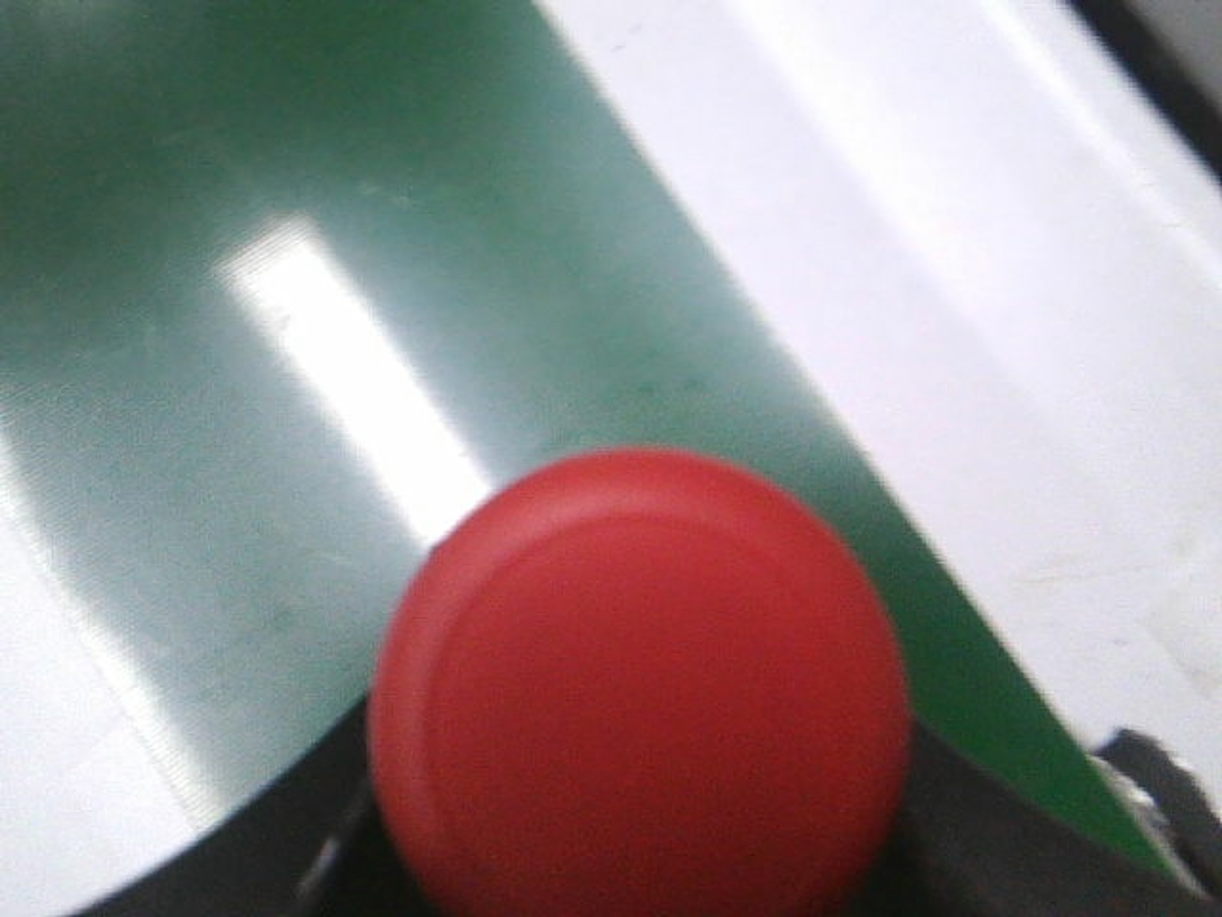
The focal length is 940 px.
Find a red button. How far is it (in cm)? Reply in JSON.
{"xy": [638, 707], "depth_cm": 6.6}
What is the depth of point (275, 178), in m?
0.20
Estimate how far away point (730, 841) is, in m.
0.07
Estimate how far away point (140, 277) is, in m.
0.19
